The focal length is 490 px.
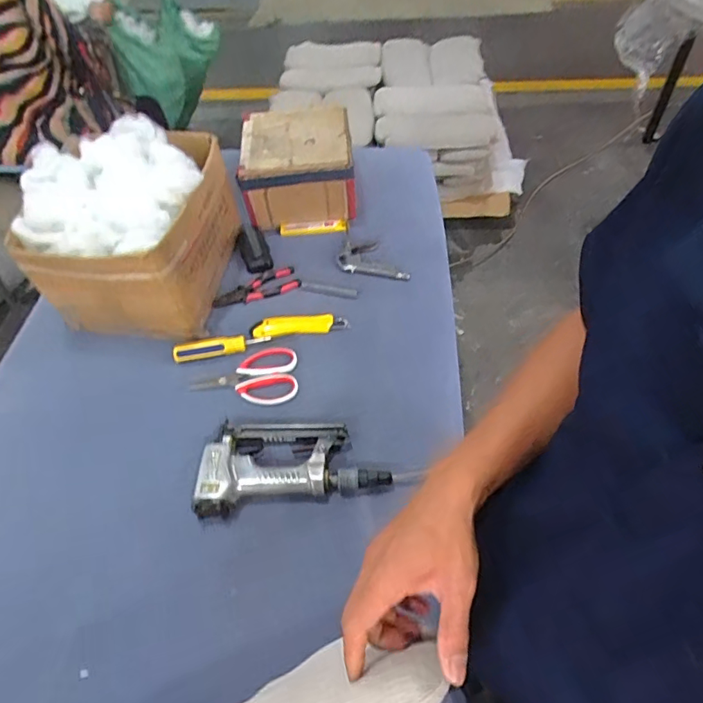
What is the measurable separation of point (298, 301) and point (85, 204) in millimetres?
355

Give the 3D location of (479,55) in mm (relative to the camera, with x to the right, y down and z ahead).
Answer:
(566, -1314, 2163)

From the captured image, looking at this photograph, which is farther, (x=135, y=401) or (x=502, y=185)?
(x=502, y=185)

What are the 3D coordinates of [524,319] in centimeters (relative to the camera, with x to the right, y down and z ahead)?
(63.8, -11.8, 180.0)

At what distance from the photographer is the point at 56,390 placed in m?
0.775

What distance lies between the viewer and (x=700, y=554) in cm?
20.2

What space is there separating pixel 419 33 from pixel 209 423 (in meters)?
2.307

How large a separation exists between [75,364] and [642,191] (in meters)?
0.813

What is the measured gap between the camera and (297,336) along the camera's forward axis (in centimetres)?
80.9

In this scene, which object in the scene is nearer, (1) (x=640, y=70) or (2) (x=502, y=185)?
(1) (x=640, y=70)

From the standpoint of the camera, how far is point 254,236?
3.106 ft

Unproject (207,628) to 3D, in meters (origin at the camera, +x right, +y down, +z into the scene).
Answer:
(-0.169, 0.326, 0.574)

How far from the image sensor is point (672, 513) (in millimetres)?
213

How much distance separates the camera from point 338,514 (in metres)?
0.635

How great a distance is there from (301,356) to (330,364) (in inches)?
1.97

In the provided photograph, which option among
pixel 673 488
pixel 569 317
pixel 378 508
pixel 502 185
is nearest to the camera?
pixel 673 488

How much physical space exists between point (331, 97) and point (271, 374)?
1.547 m

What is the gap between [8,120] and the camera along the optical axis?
4.903ft

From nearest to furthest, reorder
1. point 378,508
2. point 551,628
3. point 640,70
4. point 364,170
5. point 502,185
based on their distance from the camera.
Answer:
1. point 551,628
2. point 378,508
3. point 364,170
4. point 640,70
5. point 502,185

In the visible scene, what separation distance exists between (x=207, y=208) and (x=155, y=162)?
0.101 m

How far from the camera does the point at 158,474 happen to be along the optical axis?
2.210 ft

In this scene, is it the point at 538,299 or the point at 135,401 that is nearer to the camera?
the point at 135,401

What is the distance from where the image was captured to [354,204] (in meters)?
0.960
